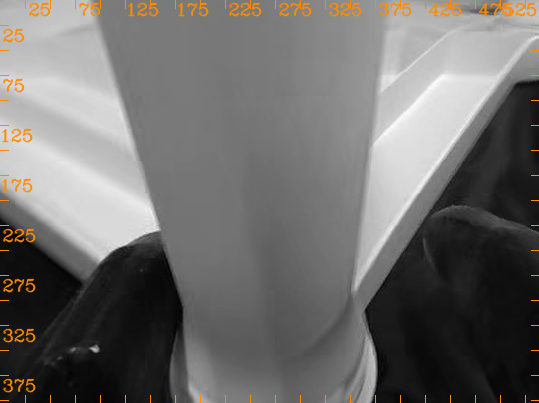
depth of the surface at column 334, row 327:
7.9 cm
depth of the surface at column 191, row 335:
8.0 cm
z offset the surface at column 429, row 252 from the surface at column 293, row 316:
2.1 cm
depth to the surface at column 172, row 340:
7.2 cm
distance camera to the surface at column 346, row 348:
8.4 cm
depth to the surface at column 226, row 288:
7.0 cm
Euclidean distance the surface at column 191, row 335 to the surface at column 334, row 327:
2.8 cm
